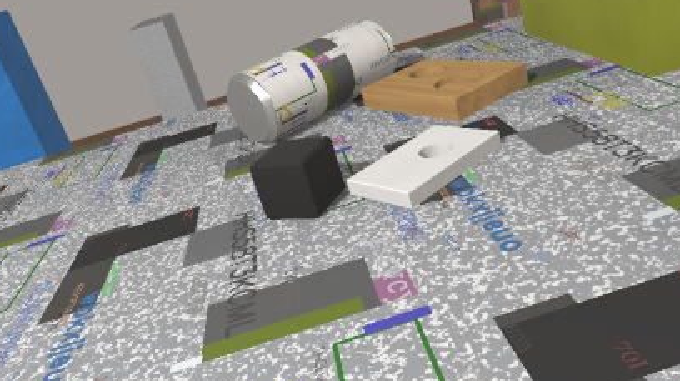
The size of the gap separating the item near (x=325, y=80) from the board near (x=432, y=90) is 0.01 metres.
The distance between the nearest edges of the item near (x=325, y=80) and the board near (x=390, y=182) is 0.11 metres.
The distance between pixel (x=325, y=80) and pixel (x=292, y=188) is 0.16 metres.
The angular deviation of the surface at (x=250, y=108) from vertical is 0°.
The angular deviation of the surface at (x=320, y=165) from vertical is 0°.
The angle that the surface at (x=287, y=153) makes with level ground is 1°.
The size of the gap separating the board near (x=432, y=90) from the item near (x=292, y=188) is 0.09 metres.
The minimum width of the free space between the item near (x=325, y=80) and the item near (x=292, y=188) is 0.08 metres.
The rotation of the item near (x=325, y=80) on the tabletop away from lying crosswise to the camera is 44°.
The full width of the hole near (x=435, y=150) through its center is 0.02 metres.
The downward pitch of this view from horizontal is 23°.
